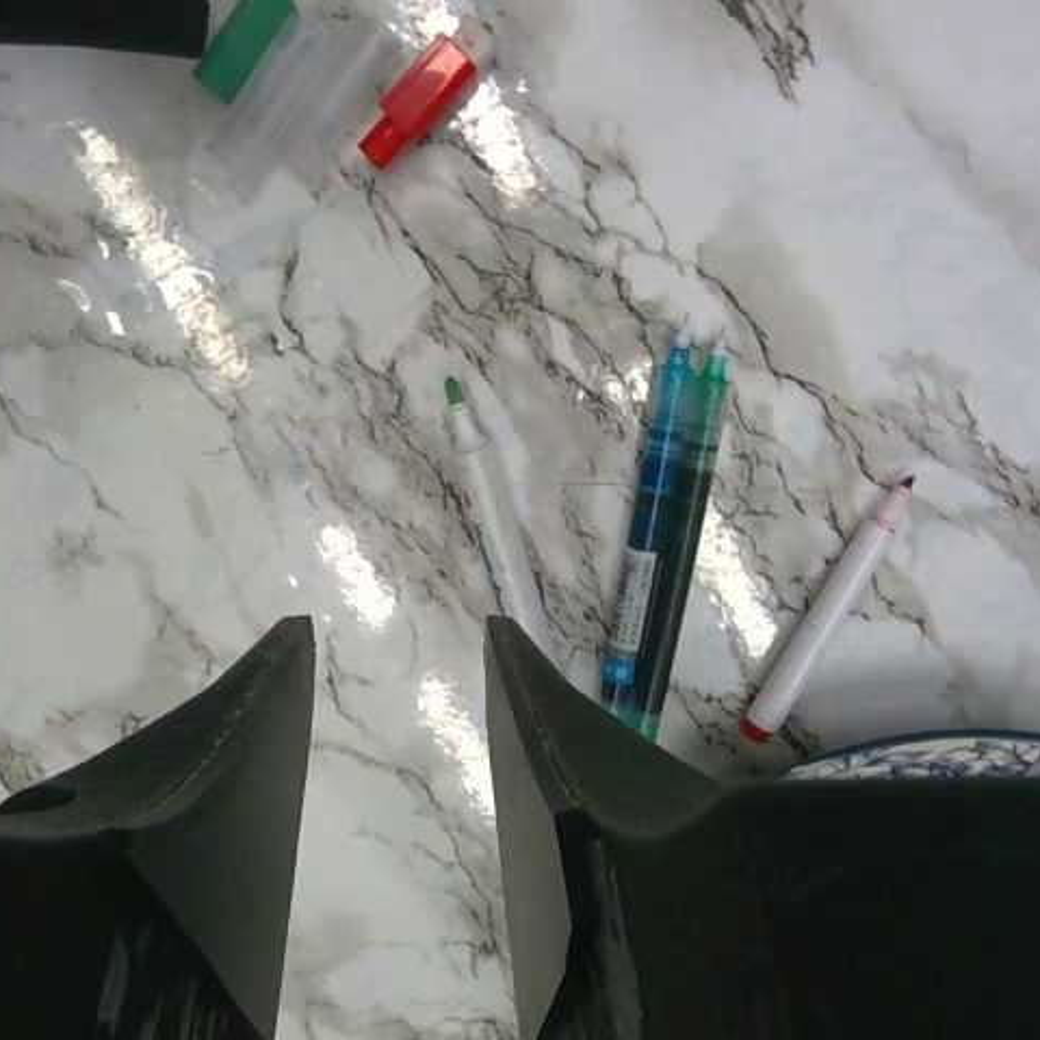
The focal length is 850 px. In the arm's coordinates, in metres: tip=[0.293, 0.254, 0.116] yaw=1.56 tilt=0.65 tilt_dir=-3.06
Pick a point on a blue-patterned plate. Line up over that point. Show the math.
Blue-patterned plate: pixel (915, 757)
Where the gripper would land: (436, 516)
Gap right in the image ≈ 0.132 m
Gap up in the image ≈ -0.062 m
Image right, in the arm's axes = (cos(yaw), sin(yaw)) = (cos(1.56), sin(1.56)) = (0.011, 1.000)
Image up, in the arm's axes = (-sin(yaw), cos(yaw)) = (-1.000, 0.011)
Move = gap right · image right + gap up · image up = 0.132 · (0.011, 1.000) + (-0.062) · (-1.000, 0.011) = (0.063, 0.131) m
Goal = tip + move = (0.293, 0.254) + (0.063, 0.131) = (0.356, 0.385) m
Distance to move = √(0.063² + 0.131²) = 0.145 m
Lined up to begin with (within 0.02 m)? 0.145 ≥ 0.02, so no
